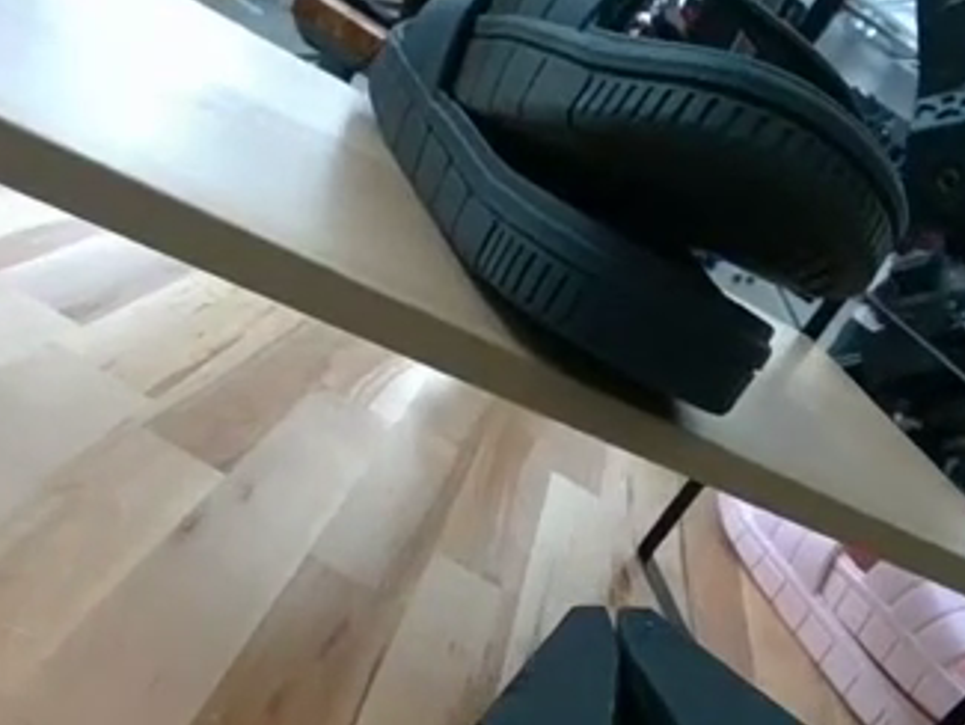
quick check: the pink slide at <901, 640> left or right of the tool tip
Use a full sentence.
From the hand's current position, the pink slide at <901, 640> is to the right.
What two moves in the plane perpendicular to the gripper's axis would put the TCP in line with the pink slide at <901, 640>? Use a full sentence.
The sideways and vertical offset from the gripper's axis to the pink slide at <901, 640> is 17.5 cm to the right and 18.7 cm down.
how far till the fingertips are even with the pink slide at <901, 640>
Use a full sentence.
To be level with the pink slide at <901, 640>, the gripper must still advance 34.5 cm.
